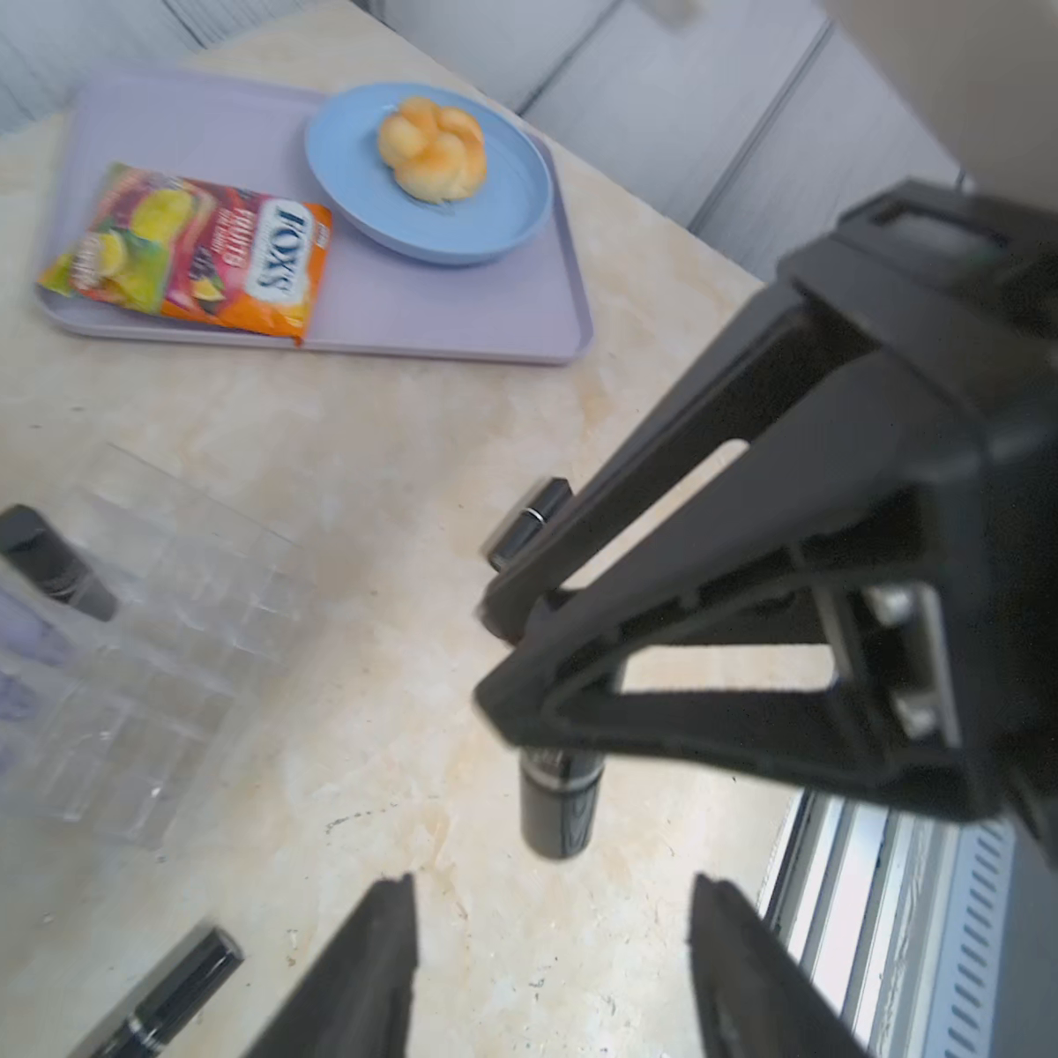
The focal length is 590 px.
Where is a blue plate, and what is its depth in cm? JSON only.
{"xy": [458, 233], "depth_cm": 46.6}
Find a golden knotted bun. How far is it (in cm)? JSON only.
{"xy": [429, 137], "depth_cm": 46.3}
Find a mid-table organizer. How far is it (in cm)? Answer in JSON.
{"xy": [70, 718], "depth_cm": 28.3}
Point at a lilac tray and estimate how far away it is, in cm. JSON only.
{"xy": [218, 130], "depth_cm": 45.9}
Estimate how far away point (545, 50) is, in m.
0.598
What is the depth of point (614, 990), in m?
0.298
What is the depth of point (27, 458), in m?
0.329
